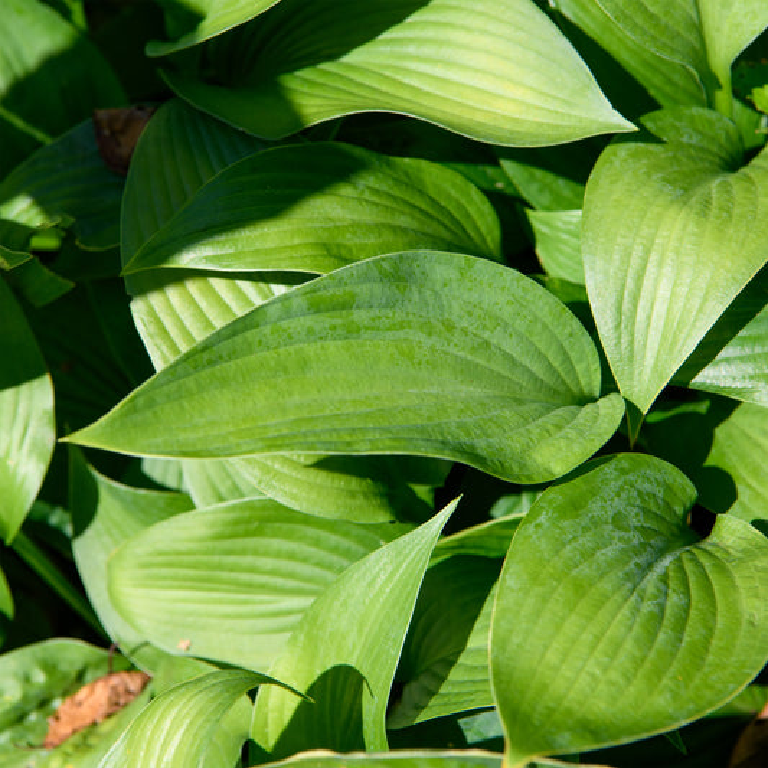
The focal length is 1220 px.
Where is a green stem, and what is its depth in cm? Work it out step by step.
Position in the image: (55, 579)
Edge pixels: (16, 535), (108, 639)
Apparent size = sqrt((108 - 16)^2 + (639 - 535)^2) = 139 px
True size: about 5.5 cm
Distance from the camera = focal length * true size / apparent size = 1220 * 5.5 / 139 = 48.3 cm
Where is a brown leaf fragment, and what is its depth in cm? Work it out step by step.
Position in the image: (94, 705)
Edge pixels: (43, 742), (143, 673)
Apparent size = sqrt((143 - 43)^2 + (742 - 673)^2) = 121 px
True size: about 4.7 cm
Distance from the camera = focal length * true size / apparent size = 1220 * 4.7 / 121 = 47.4 cm
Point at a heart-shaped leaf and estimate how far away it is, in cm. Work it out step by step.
Position in the image: (384, 376)
Edge pixels: (72, 437), (595, 359)
Apparent size = sqrt((595 - 72)^2 + (437 - 359)^2) = 529 px
True size: about 16.4 cm
Distance from the camera = focal length * true size / apparent size = 1220 * 16.4 / 529 = 37.8 cm
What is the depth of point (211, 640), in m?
0.45
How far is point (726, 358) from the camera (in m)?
0.42
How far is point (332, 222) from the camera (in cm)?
42.7
